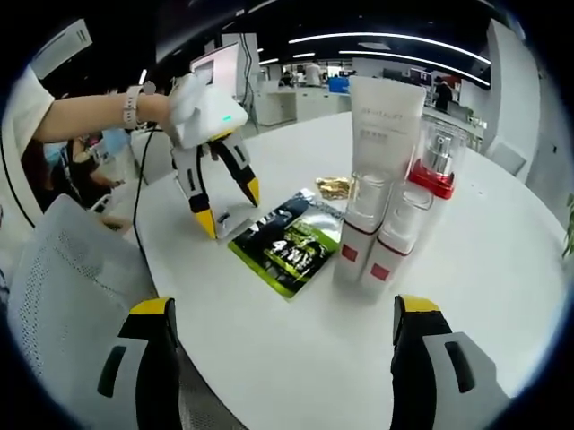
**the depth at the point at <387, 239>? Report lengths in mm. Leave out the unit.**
120

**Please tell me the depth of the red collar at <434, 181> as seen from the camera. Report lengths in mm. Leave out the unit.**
99

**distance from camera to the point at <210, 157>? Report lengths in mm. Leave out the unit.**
516

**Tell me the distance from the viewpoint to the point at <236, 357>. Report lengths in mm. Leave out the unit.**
134

